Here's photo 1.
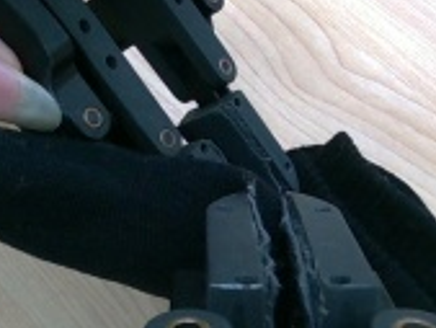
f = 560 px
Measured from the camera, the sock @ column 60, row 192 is 10.0 cm away.
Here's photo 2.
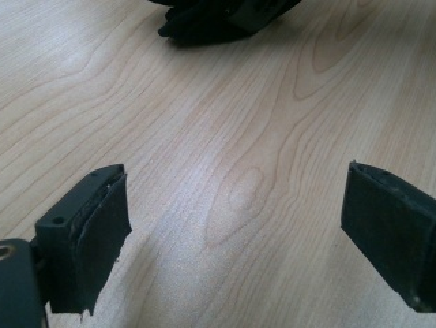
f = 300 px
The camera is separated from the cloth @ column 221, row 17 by 18.0 cm.
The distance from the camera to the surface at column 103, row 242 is 7.7 cm.
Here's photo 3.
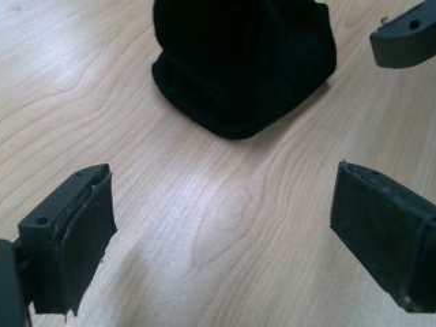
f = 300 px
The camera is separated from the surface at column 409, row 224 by 6.9 cm.
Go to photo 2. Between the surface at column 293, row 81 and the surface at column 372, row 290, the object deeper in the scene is the surface at column 293, row 81.
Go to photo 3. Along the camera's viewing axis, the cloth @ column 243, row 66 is 15.1 cm out.
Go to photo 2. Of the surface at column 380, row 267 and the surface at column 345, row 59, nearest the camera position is the surface at column 380, row 267.
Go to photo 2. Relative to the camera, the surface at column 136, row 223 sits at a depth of 12.5 cm.
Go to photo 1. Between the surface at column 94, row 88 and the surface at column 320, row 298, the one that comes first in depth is the surface at column 320, row 298.
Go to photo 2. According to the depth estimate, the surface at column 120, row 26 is 19.5 cm from the camera.
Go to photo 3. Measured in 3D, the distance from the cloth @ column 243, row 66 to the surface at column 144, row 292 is 11.4 cm.
